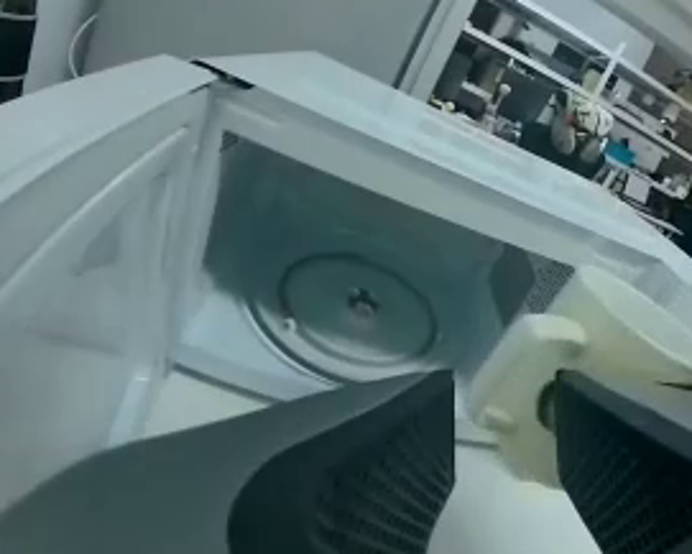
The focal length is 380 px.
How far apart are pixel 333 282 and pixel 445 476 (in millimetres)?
362

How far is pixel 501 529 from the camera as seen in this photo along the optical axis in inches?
12.15

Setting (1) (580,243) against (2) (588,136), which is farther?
(2) (588,136)

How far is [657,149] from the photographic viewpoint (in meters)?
2.913

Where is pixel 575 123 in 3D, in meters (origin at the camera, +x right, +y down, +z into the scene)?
(1.077, -0.728, 1.540)

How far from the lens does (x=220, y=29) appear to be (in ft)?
1.814

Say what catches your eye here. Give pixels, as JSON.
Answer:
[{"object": "cup", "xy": [631, 335]}, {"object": "glass turntable", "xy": [353, 287]}]

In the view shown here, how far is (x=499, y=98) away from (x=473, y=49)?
97.3 centimetres

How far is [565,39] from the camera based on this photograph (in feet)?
8.728

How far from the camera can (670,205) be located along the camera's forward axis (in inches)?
110.23

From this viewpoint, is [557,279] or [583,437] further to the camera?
[557,279]

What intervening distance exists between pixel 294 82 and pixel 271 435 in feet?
0.790

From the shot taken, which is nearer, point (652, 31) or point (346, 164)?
point (346, 164)

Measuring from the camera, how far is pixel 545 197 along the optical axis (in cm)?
25.5

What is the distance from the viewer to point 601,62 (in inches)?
101.03

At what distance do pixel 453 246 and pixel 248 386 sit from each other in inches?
11.94

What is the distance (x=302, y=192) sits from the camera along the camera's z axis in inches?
20.62

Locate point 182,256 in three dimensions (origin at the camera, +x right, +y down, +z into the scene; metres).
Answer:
(-0.112, -0.011, 0.284)
